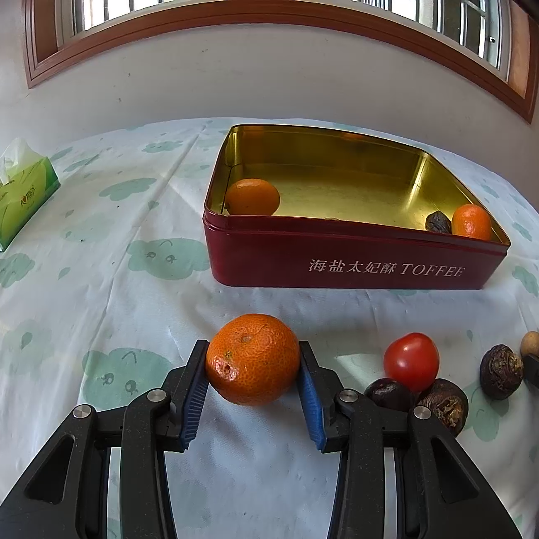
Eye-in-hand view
If the red tomato near <410, 358> is pushed straight away from the large orange mandarin near <253, 356>, which way does the red tomato near <410, 358> slide in the image, left or right? right
From which side of the photo should a sideways-moving cover start so that the red tomato near <410, 358> stays visible longer than the large orange mandarin near <253, 356>, left or right? left
